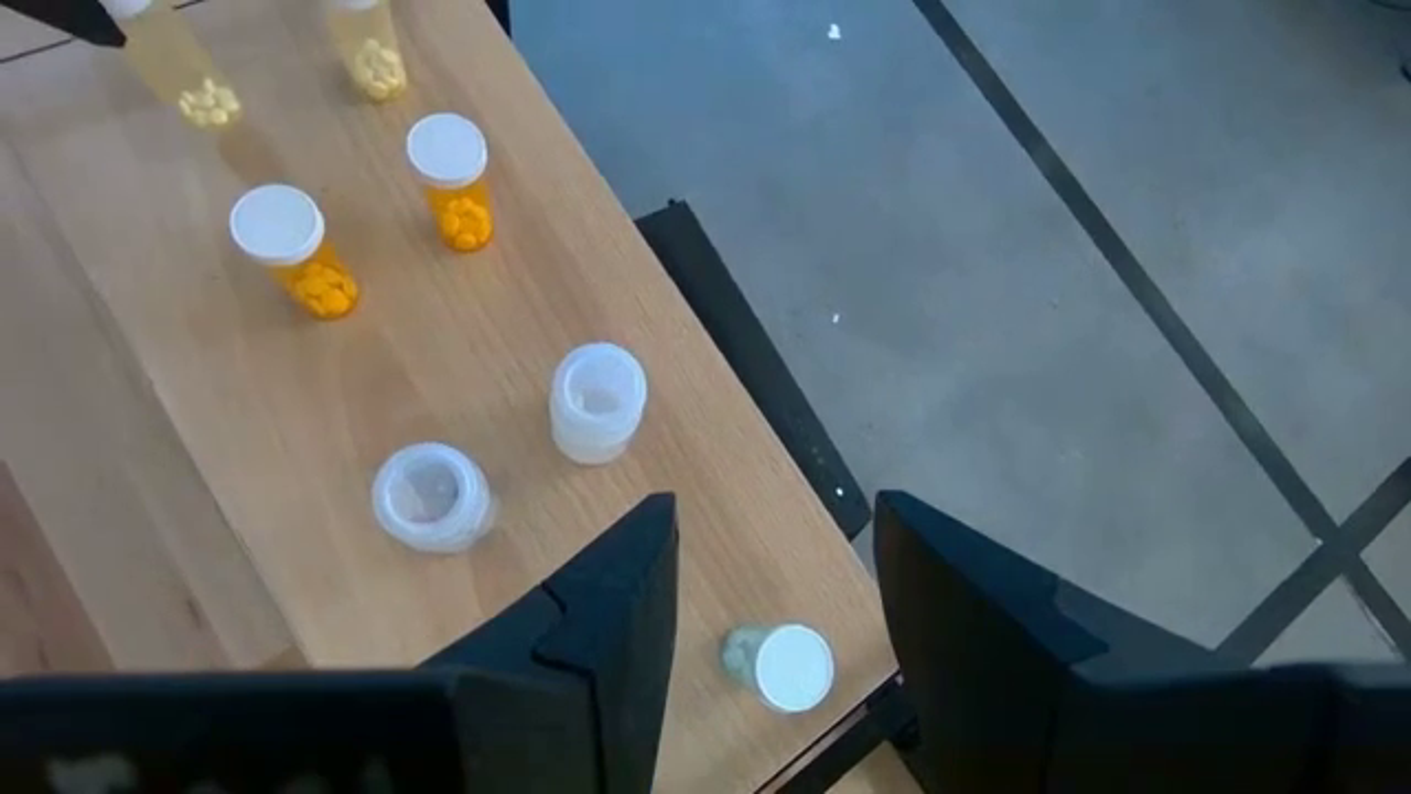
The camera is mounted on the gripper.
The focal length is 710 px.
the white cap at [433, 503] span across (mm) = 35
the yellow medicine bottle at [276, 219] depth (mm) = 228
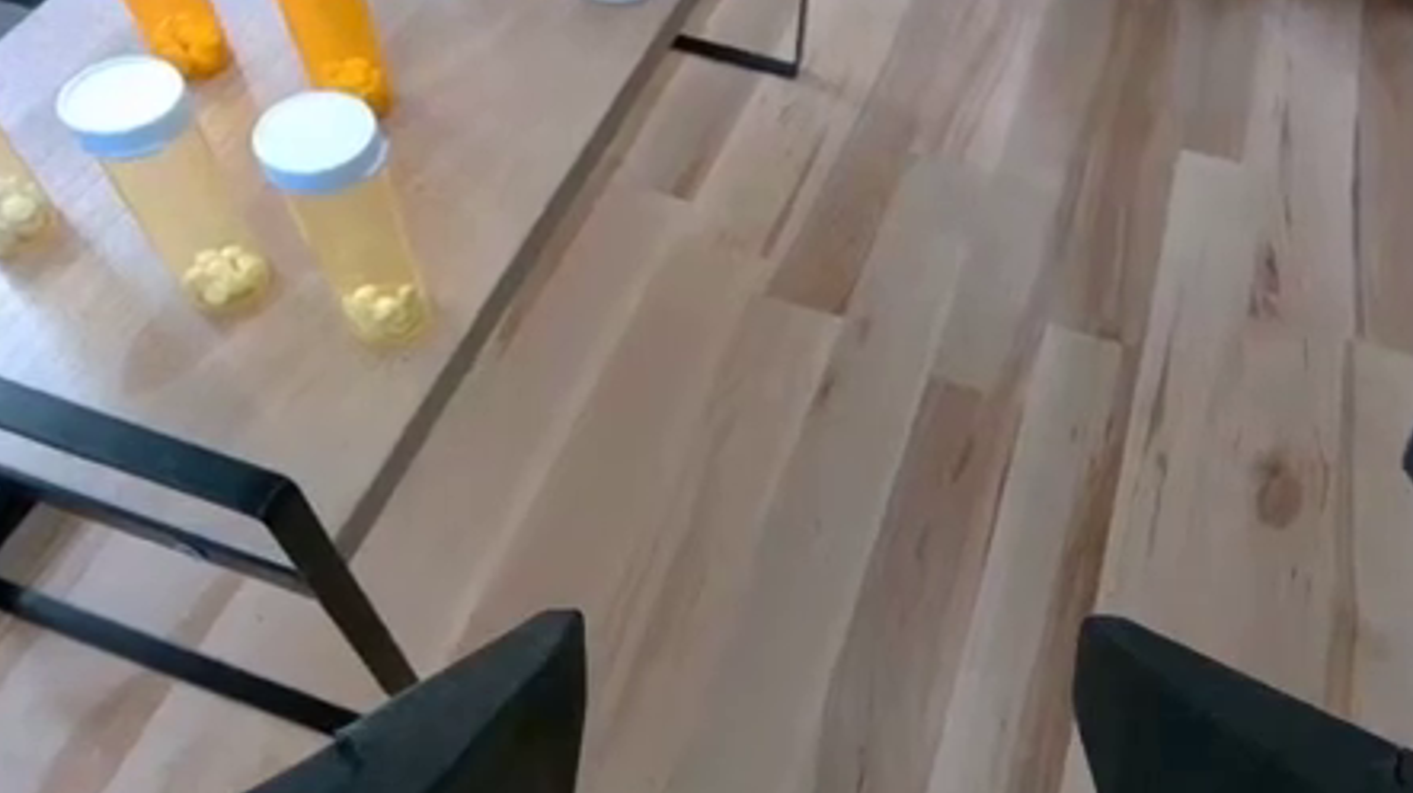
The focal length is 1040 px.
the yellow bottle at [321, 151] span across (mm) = 22
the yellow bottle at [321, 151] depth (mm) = 218
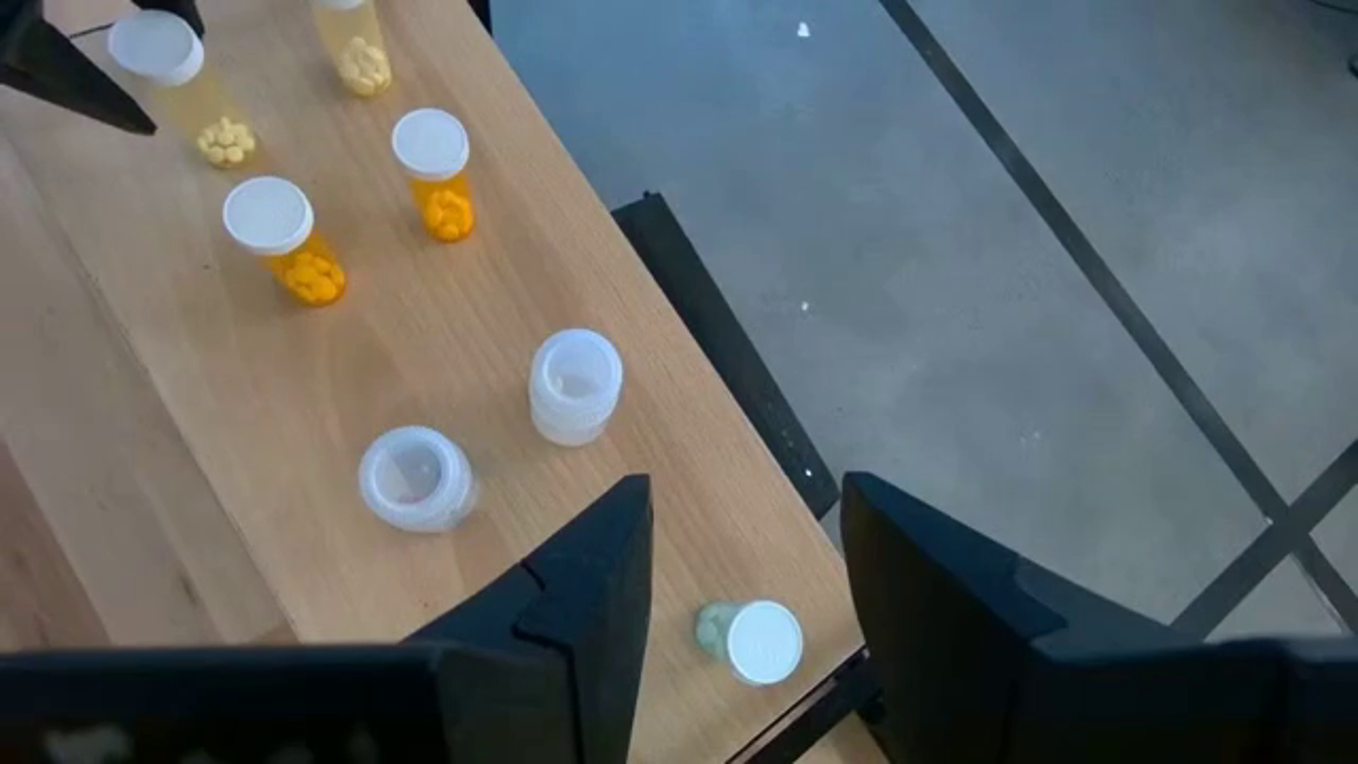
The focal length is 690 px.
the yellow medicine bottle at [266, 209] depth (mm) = 228
